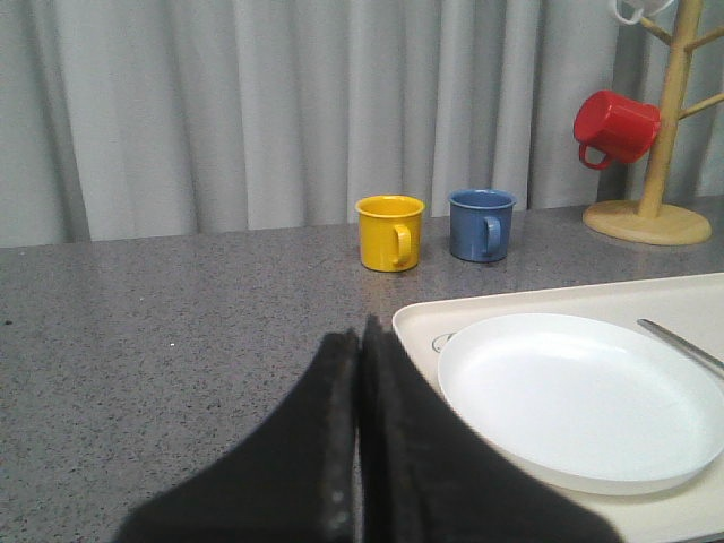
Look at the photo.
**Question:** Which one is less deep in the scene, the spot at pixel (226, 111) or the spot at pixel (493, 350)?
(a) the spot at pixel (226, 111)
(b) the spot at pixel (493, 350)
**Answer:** b

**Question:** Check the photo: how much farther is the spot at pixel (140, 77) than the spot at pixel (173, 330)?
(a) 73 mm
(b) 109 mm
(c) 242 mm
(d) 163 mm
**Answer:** d

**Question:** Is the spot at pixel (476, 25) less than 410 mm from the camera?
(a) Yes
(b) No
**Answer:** b

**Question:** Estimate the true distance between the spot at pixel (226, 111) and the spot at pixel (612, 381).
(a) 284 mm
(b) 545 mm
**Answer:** b

